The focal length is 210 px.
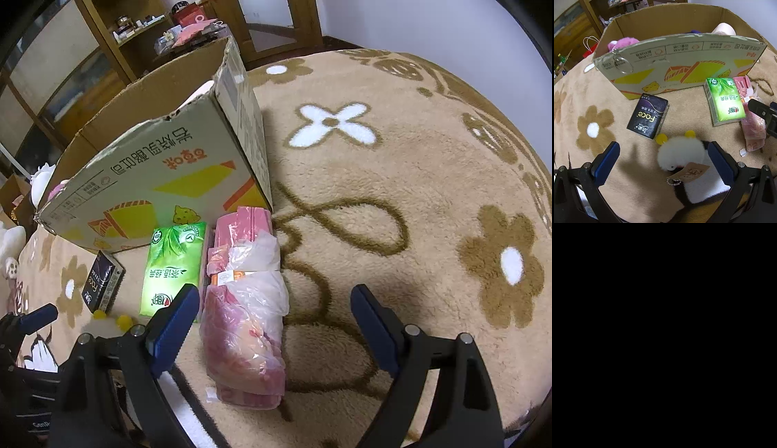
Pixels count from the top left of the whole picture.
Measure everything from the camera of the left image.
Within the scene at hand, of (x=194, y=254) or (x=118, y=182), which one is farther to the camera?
(x=194, y=254)

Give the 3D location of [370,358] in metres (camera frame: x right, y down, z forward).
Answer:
(0.060, 0.082, 0.107)

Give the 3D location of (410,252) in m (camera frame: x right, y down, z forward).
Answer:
(0.093, 0.016, 0.124)

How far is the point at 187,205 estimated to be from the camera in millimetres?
140

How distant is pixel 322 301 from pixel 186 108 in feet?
0.431

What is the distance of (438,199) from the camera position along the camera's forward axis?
132mm

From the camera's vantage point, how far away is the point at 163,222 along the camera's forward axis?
0.503 ft

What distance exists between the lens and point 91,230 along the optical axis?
0.486 ft

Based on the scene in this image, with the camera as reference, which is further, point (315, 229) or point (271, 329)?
point (315, 229)

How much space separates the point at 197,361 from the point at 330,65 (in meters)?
0.412

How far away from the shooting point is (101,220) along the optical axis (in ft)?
0.445

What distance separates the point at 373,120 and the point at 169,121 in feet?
0.608

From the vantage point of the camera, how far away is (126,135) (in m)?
0.077

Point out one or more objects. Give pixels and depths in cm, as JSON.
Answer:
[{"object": "green pack", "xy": [172, 267], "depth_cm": 13.5}, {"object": "flowered beige carpet", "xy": [414, 206], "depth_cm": 13.5}, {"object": "pink bagged pack", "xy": [245, 321], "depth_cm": 11.3}]

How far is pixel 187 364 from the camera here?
5.21 inches

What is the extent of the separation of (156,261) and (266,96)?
23.8cm

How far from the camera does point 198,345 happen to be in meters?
0.137

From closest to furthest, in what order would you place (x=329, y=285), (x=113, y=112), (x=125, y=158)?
(x=125, y=158), (x=329, y=285), (x=113, y=112)
